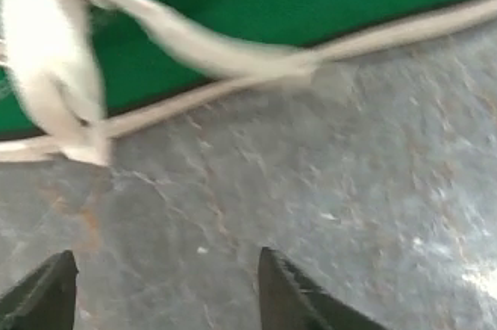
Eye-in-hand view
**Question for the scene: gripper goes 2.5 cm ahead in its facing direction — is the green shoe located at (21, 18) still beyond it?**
Yes.

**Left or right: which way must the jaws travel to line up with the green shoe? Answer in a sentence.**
Pretty sure it's left.

